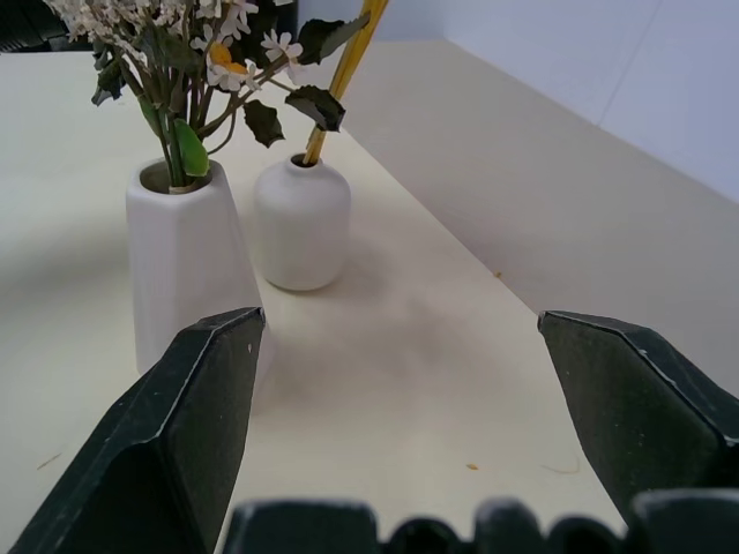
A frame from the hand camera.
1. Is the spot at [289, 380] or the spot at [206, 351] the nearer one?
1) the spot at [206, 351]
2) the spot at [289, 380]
1
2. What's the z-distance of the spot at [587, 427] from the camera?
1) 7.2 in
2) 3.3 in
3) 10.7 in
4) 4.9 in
2
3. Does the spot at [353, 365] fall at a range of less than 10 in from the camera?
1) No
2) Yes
1
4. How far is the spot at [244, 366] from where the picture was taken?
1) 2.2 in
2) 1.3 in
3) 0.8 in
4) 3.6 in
4
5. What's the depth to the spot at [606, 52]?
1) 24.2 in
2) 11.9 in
1
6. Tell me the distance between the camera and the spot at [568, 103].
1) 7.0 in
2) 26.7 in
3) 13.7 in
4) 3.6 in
2
